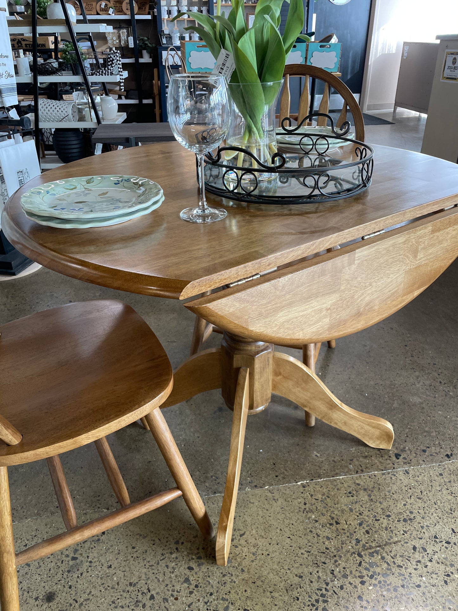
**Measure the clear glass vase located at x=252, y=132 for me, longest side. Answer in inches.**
The real-world length of the clear glass vase located at x=252, y=132 comes to approximately 6.9 inches.

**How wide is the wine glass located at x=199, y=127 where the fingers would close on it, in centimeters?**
For the wine glass located at x=199, y=127, the width is 8.5 centimeters.

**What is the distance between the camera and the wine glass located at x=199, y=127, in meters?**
The estimated depth of the wine glass located at x=199, y=127 from the camera is 0.998 meters.

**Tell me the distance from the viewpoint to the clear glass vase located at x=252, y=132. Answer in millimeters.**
The camera is separated from the clear glass vase located at x=252, y=132 by 1157 millimeters.

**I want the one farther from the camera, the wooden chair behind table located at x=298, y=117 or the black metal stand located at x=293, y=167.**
When the wooden chair behind table located at x=298, y=117 and the black metal stand located at x=293, y=167 are compared by camera distance, the farther is the wooden chair behind table.

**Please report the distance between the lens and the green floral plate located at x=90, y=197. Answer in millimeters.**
The camera sees the green floral plate located at x=90, y=197 at a depth of 1099 millimeters.

